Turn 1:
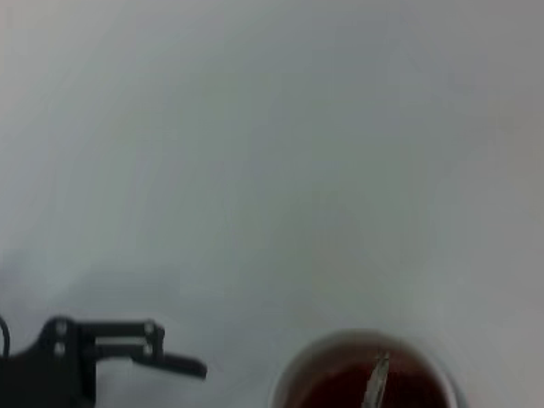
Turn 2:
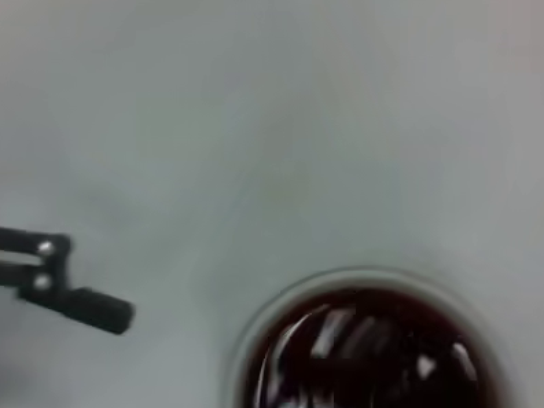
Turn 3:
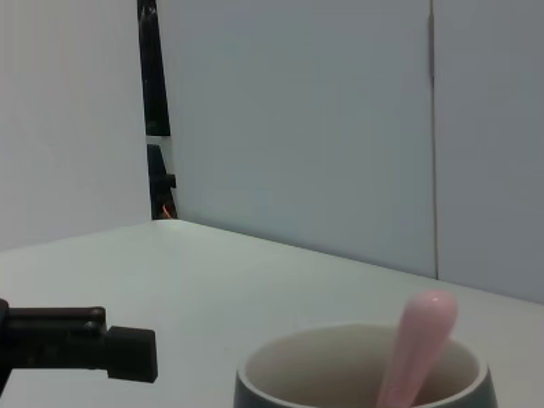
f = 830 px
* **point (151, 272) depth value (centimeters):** 71.9
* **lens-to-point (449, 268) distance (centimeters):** 64.2
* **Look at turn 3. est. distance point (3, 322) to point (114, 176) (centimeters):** 62.5
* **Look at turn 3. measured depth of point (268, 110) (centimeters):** 78.4
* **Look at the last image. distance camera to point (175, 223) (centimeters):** 92.8
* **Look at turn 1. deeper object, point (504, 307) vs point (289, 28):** point (289, 28)
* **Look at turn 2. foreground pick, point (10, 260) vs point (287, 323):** point (10, 260)
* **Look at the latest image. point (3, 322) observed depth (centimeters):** 29.0
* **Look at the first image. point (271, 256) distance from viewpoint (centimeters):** 47.1
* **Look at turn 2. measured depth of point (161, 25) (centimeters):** 33.4
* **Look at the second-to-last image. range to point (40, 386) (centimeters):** 30.6
